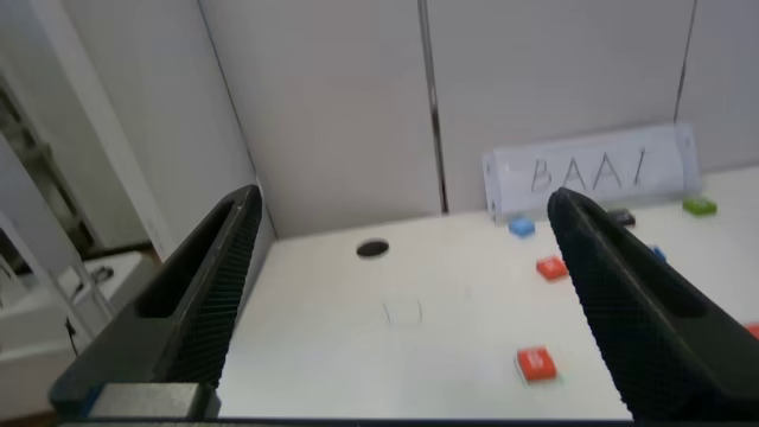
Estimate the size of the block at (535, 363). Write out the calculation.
Physical size ≈ 3.5 cm
Edges: (519, 366), (553, 361)
Apparent size = √((553 - 519)² + (366 - 361)²) = 34 px
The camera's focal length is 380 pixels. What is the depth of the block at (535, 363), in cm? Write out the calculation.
Distance from the camera = focal length · physical size / apparent size = 380 · 3.5 / 34 = 39.1 cm
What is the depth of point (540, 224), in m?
0.651
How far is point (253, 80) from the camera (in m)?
0.646
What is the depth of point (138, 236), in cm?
244.2
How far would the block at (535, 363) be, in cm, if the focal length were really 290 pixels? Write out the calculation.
Distance from the camera = focal length · physical size / apparent size = 290 · 3.5 / 34 = 29.9 cm
